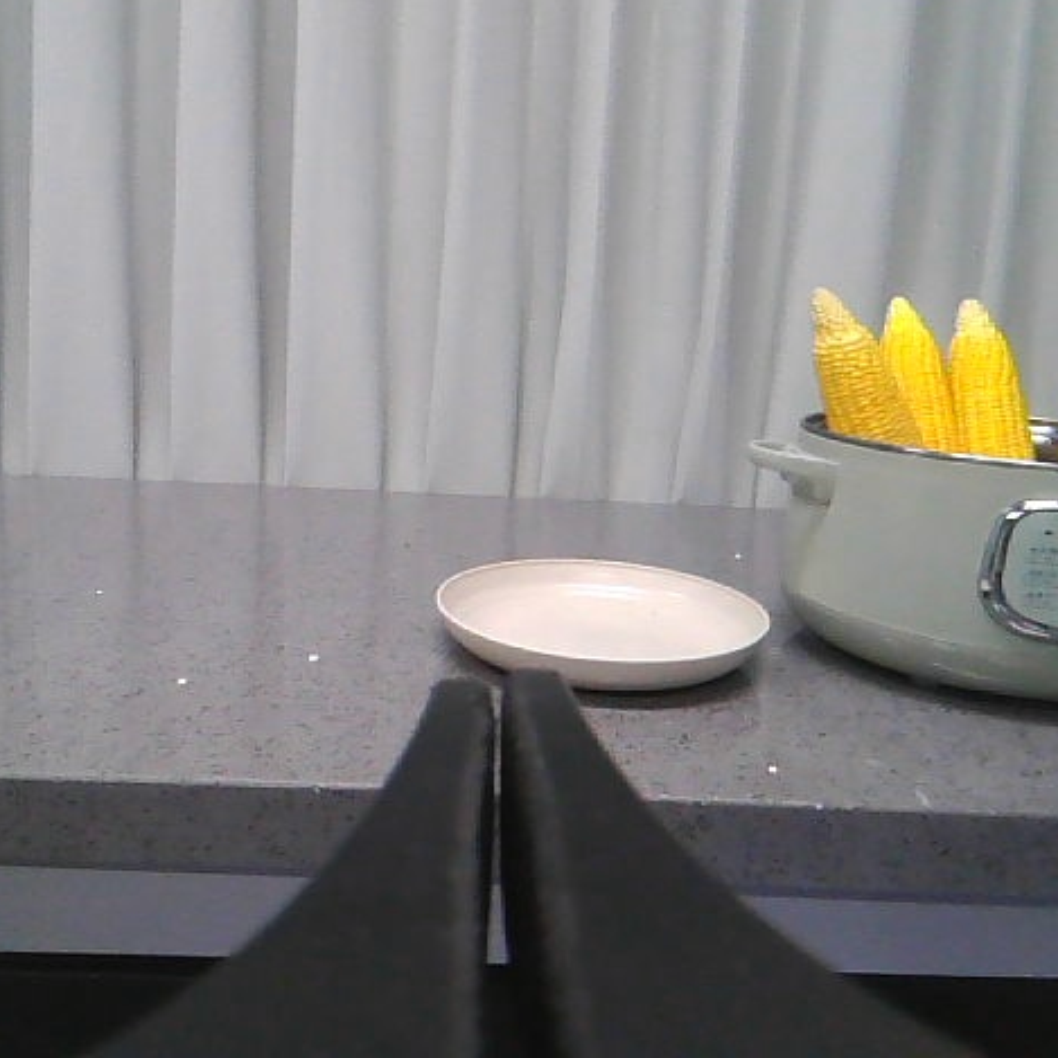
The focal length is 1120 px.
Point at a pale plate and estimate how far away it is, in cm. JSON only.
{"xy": [605, 623], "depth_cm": 68.5}
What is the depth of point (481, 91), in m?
1.030
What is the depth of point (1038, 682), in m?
0.581
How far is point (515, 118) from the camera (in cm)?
105.1
